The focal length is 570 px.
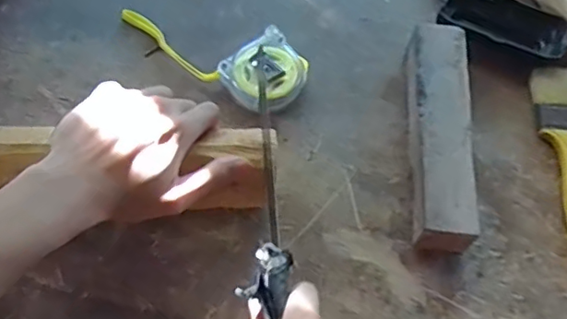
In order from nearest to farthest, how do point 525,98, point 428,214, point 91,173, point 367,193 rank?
point 91,173
point 428,214
point 367,193
point 525,98

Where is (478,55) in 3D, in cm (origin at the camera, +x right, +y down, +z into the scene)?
(17.0, -9.3, 54.8)

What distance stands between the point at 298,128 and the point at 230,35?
0.386 ft

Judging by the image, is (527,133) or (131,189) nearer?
(131,189)

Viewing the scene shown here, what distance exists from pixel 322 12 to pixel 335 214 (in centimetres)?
21.0

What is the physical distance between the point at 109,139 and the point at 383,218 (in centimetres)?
23.1

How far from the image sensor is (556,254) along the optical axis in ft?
1.601

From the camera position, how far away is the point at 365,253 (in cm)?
47.0

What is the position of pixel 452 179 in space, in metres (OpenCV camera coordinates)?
(0.125, 0.015, 0.460)

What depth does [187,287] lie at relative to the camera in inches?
17.31

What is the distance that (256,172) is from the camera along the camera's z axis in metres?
0.433

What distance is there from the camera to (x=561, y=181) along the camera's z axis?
0.514 meters

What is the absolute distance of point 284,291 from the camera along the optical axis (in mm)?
372

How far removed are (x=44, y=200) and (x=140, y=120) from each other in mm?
87

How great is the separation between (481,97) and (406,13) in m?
0.111

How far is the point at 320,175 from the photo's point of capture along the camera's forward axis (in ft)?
1.619

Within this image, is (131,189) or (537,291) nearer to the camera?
(131,189)

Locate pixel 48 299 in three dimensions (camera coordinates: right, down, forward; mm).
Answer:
(-185, 110, 426)

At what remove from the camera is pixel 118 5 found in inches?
21.21

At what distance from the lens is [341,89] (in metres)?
0.534

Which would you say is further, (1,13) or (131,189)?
(1,13)

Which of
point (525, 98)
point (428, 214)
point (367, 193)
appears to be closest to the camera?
point (428, 214)

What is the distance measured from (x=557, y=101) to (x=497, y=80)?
53 mm
